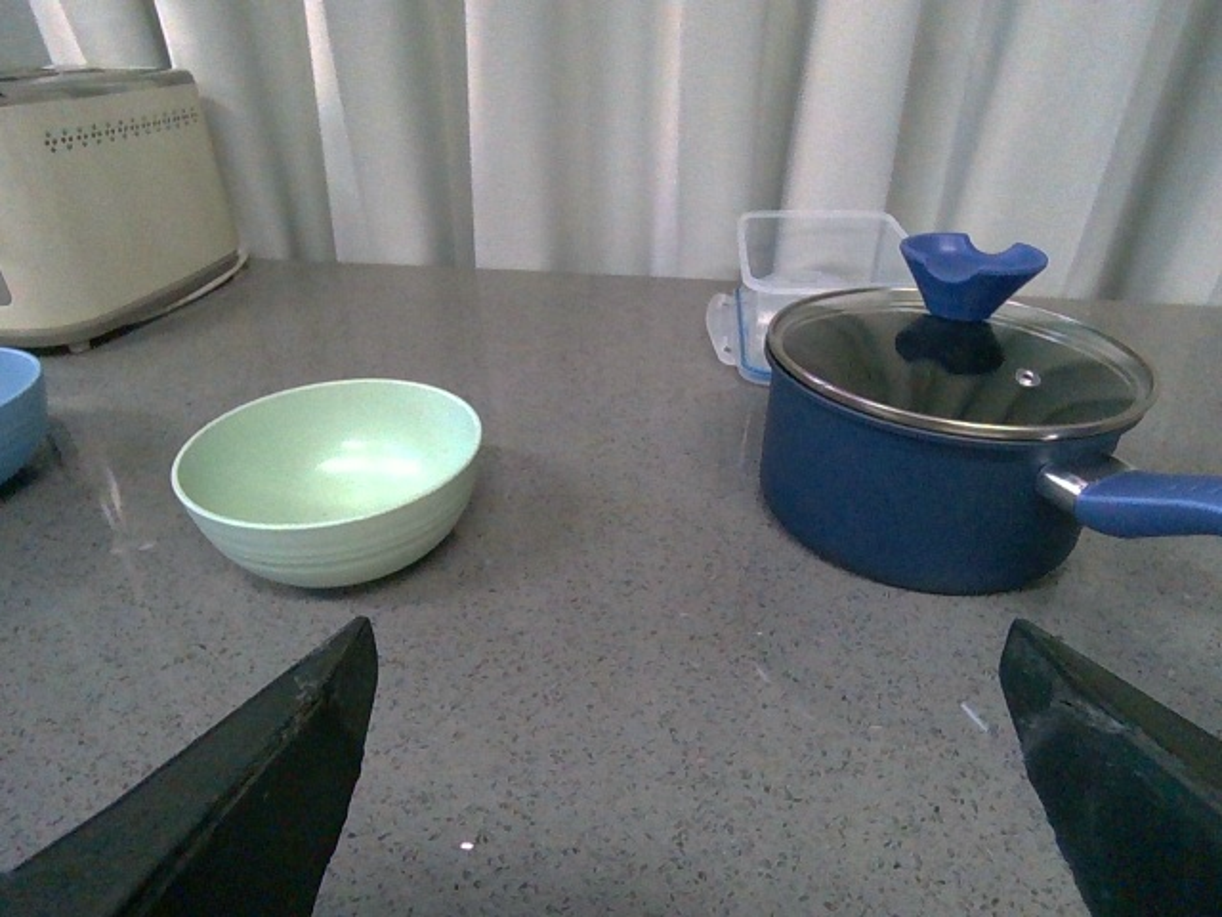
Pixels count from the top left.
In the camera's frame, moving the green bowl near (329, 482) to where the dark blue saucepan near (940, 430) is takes 28.1 centimeters right, 2.2 centimeters up and 10.3 centimeters back.
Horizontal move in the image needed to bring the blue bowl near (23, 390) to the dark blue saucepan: right.
